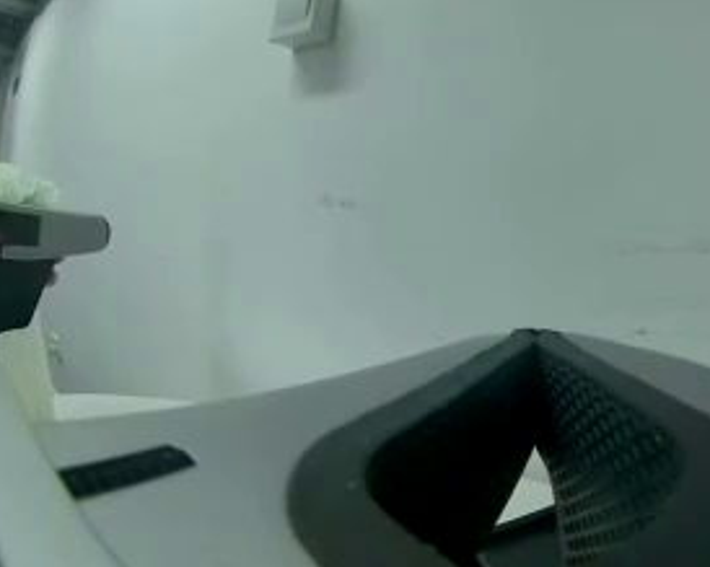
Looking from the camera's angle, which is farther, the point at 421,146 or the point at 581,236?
the point at 421,146

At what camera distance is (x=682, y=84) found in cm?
23.2

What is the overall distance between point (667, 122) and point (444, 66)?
0.26 m

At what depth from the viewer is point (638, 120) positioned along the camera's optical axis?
269 mm

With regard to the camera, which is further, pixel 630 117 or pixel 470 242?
pixel 470 242

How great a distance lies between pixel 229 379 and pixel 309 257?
0.33 meters

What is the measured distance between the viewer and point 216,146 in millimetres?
705

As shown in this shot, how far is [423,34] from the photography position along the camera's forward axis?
40.3cm

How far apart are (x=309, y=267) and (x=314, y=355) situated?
12.4cm

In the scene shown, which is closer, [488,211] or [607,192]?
[607,192]

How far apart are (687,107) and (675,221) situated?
111mm

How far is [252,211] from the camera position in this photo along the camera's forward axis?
25.58 inches

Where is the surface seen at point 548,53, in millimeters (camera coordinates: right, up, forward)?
(180, 228, 312)

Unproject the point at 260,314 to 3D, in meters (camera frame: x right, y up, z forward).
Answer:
(-0.146, -0.049, 0.673)

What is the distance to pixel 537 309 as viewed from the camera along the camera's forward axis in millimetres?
378

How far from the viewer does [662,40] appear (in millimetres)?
233

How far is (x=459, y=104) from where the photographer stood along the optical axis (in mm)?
389

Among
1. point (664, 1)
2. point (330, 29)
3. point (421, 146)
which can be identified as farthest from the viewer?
point (330, 29)

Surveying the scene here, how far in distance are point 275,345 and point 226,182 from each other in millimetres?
272

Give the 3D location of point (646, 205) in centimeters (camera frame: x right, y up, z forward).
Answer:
(25.7, 5.7, 28.4)

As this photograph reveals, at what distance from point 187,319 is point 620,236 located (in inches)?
30.99

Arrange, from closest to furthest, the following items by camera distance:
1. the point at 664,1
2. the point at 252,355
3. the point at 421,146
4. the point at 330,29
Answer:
1. the point at 664,1
2. the point at 421,146
3. the point at 330,29
4. the point at 252,355

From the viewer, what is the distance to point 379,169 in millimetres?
475
